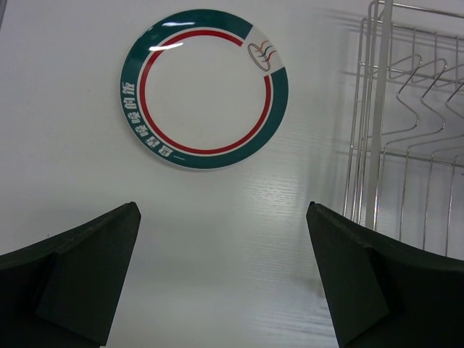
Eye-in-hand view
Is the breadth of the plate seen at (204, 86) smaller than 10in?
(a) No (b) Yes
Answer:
b
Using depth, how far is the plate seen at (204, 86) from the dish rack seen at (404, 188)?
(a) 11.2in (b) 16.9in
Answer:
a
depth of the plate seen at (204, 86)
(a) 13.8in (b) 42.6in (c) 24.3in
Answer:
a
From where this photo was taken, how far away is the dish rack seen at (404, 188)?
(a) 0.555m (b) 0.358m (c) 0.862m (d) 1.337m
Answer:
b
